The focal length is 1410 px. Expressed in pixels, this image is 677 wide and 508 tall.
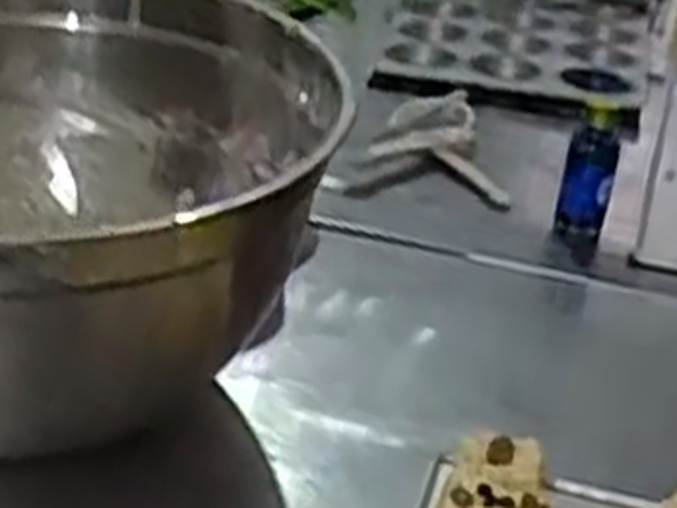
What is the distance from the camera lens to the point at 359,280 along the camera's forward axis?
0.81 m

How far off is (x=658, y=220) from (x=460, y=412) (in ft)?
0.87

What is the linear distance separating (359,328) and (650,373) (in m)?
0.18

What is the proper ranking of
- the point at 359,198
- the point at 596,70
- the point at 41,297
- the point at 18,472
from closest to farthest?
the point at 41,297, the point at 18,472, the point at 359,198, the point at 596,70

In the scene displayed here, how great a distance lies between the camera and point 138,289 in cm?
55.4

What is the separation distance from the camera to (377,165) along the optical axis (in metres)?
0.95

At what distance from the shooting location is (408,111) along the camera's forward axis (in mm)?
1048

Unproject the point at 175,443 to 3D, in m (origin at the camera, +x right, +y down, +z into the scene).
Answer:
(-0.074, 0.087, 0.640)

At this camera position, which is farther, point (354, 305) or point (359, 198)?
point (359, 198)

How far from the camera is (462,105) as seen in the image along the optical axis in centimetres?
105.3

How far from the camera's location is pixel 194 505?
0.62m

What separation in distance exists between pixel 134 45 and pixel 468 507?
1.022 feet

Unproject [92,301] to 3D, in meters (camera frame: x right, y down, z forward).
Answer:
(-0.097, 0.019, 0.547)

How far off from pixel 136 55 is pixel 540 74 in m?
0.49

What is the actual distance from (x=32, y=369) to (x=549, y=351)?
14.00 inches

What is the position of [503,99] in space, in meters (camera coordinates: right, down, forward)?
(0.126, -0.119, 1.110)

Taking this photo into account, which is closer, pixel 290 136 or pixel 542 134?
pixel 290 136

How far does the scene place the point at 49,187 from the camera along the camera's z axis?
30.48 inches

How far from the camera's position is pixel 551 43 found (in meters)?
1.21

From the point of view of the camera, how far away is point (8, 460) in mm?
605

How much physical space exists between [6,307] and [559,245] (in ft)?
1.49

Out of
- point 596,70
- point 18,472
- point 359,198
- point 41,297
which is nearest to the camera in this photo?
point 41,297

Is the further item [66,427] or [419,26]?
[419,26]
